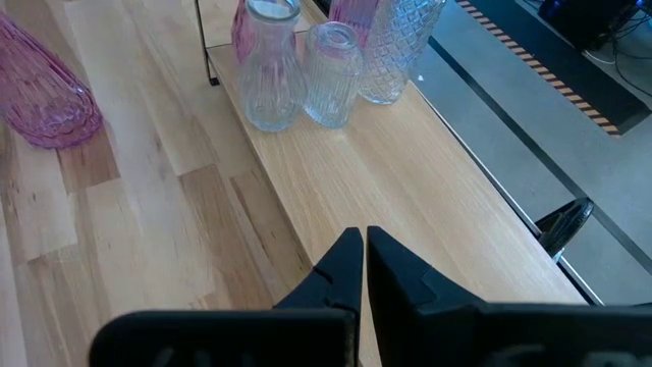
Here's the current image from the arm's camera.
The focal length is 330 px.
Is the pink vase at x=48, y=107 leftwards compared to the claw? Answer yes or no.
yes
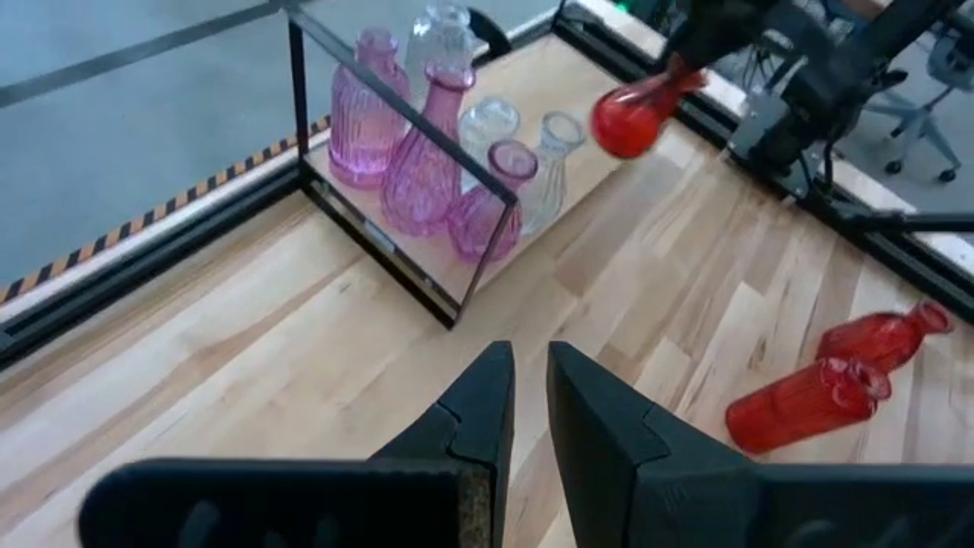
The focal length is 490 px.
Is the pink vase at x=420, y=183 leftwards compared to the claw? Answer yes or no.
yes
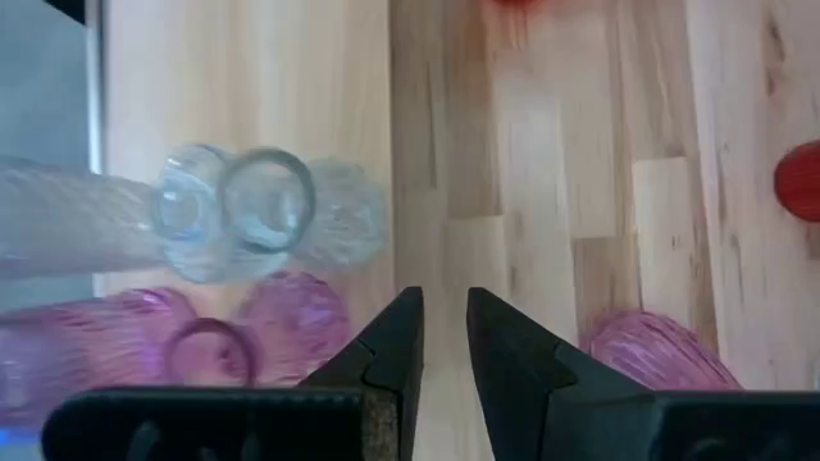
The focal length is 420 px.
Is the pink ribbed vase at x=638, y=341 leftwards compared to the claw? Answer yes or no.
no
